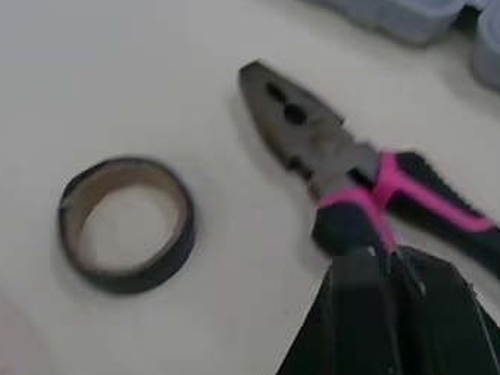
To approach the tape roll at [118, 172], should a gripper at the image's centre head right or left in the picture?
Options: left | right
left
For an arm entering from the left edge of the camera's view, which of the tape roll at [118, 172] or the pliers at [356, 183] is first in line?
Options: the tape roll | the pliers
the tape roll
